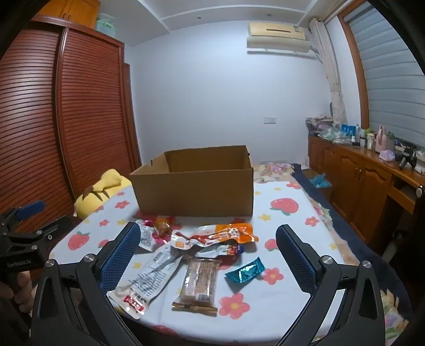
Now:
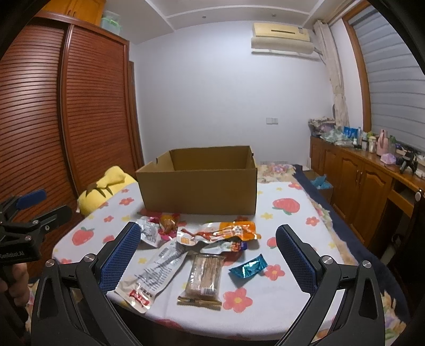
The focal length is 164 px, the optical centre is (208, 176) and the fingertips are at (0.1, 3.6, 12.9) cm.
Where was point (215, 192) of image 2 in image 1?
[211, 193]
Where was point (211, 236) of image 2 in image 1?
[206, 239]
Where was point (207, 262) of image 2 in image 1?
[203, 267]
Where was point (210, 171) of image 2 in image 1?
[204, 172]
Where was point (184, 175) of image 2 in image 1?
[180, 177]
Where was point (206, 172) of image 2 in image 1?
[201, 173]
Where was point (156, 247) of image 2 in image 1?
[151, 251]
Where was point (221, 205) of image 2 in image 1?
[217, 207]
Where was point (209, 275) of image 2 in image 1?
[204, 281]
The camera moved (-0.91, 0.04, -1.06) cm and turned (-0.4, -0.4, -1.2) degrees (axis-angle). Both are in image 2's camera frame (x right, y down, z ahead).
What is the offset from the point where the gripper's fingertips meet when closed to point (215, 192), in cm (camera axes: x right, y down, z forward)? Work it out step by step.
Match in image 1: (211, 193)
Lens distortion: small
Corrected for the turn = (211, 193) rotated by (0.4, 0.4, 1.2) degrees = (212, 192)
Disparity in x = 212 - 215 = -3 px, too small to triangulate
Depth by eye ≈ 37.7 cm
Right of the camera = (x - centre x) · depth / focal length = (215 - 208) · 37.7 / 164 = 1.6 cm
Down from the camera = (y - centre y) · depth / focal length = (192 - 176) · 37.7 / 164 = 3.7 cm
From the fingertips = (right, down, depth) - fingertips = (1.6, 3.7, 37.7) - (0.1, 3.6, 12.9) = (1.5, 0.1, 24.8) cm
Between the fingers? no
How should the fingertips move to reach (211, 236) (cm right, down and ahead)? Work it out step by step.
Match in image 1: (206, 239)
Lens distortion: small
Corrected for the turn = (206, 239) rotated by (0.4, 0.4, 1.2) degrees = (206, 238)
Disparity in x = 206 - 211 = -5 px, too small to triangulate
Depth by eye ≈ 29.9 cm
Right of the camera ≈ 0.6 cm
Down from the camera ≈ 11.5 cm
From the fingertips = (right, down, depth) - fingertips = (0.6, 11.5, 29.9) - (0.1, 3.6, 12.9) = (0.5, 7.9, 17.0) cm
Between the fingers? no
